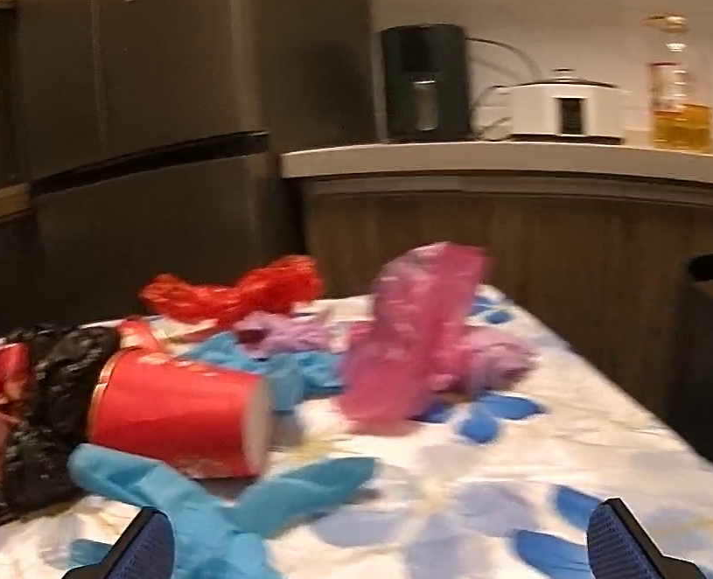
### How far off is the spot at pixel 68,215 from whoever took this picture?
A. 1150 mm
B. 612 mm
A. 1150 mm

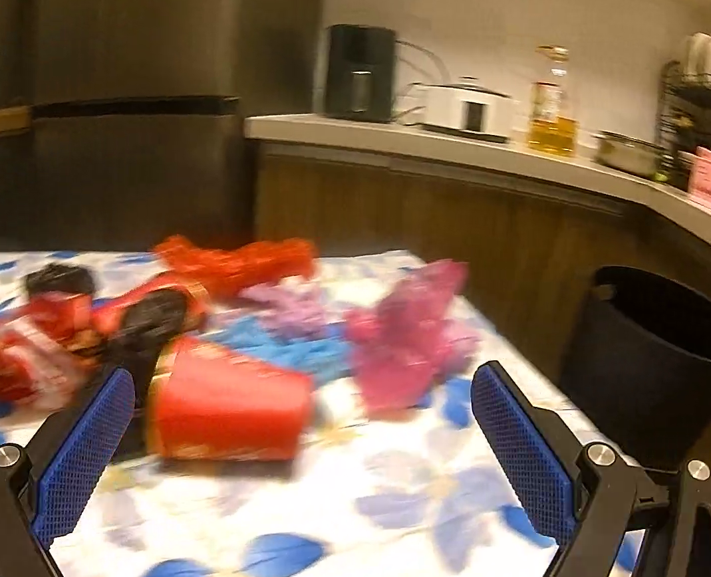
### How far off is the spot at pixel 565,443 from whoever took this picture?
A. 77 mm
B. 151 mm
A. 77 mm

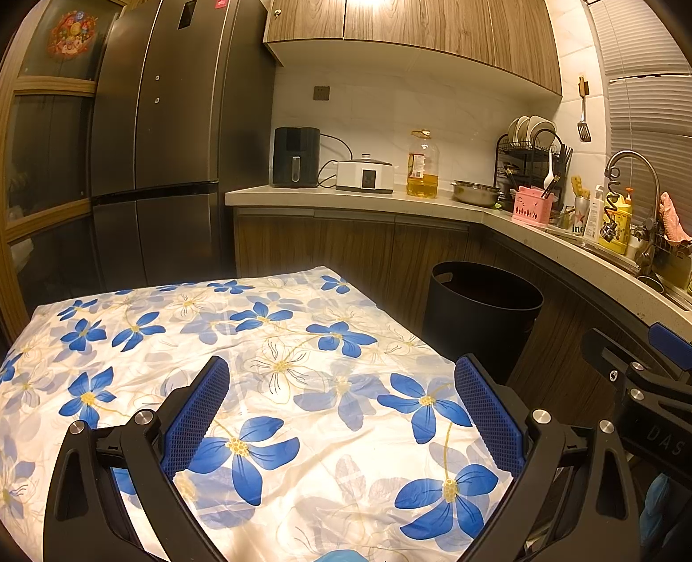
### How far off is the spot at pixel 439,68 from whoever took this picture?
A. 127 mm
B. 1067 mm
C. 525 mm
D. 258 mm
B. 1067 mm

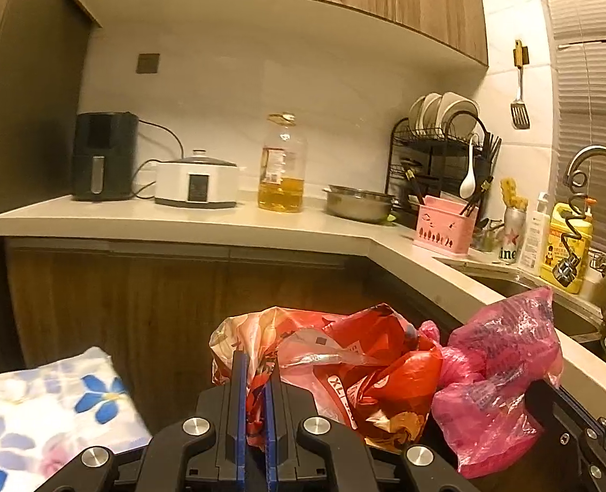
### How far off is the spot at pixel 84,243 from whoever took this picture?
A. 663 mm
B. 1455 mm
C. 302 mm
A. 663 mm

